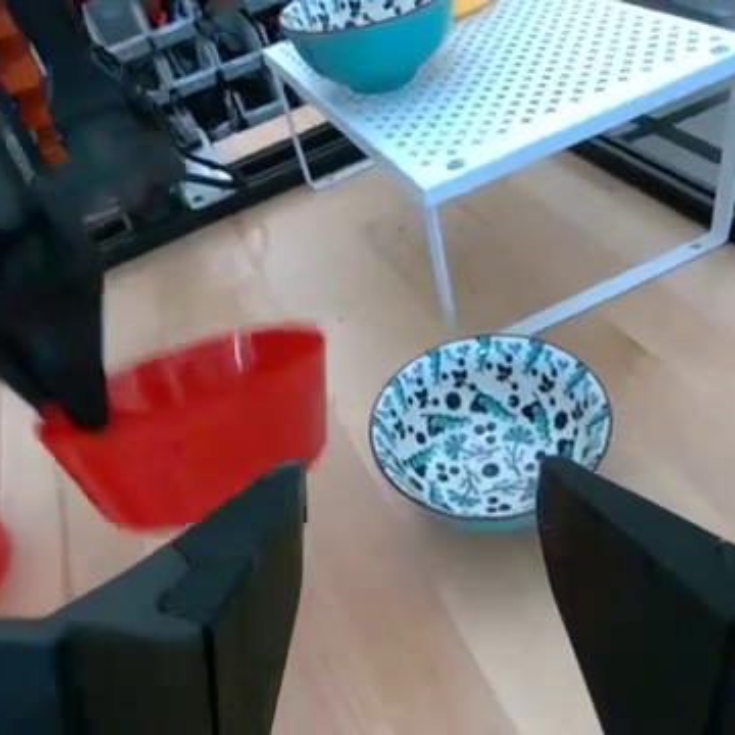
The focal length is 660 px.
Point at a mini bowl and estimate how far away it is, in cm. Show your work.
Location: (364, 41)
Endpoints: (295, 46), (439, 46)
Size in pixels = 439 - 295 = 144 px
Actual size ≈ 9.0 cm
Distance = focal length · actual size / size in pixels = 660 · 9.0 / 144 = 41.2 cm
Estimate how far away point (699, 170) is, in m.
0.50
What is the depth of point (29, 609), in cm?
38.2
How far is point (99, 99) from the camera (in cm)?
22.0
